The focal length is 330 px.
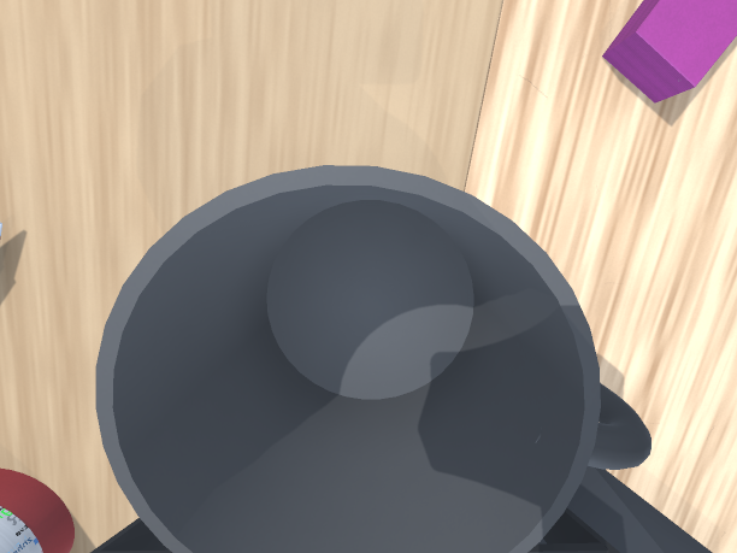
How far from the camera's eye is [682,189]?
125 mm

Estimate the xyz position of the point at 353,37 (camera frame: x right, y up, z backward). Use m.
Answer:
(-0.004, 0.088, -0.125)

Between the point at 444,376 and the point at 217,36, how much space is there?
0.16 meters

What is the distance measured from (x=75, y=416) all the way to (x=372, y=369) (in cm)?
14.0

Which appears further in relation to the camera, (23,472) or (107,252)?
(23,472)

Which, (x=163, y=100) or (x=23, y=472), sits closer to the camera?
(x=163, y=100)

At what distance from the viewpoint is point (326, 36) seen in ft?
0.41

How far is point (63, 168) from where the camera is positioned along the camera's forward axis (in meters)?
0.14

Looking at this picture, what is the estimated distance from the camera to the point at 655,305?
0.13m

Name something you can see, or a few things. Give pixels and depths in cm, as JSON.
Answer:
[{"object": "mug", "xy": [353, 390], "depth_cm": 14.6}, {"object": "block", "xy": [693, 18], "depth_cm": 9.9}]

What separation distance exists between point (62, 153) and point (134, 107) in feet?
0.11

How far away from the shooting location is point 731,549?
0.16 m

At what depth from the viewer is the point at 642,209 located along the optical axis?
5.01 inches

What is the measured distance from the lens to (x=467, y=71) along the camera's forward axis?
0.12 meters

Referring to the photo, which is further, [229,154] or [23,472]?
[23,472]

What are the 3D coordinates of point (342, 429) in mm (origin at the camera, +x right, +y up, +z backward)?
(-8, -58, -125)

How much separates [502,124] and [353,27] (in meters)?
0.07

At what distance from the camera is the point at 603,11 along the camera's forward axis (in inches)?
4.53
